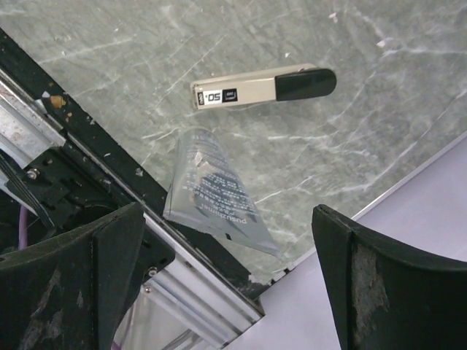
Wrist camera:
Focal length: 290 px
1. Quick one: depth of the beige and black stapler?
Roughly 28.4 cm.
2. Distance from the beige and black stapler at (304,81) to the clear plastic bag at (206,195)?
Just about 16.5 cm.
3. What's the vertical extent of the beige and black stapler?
I'd say 5.8 cm.
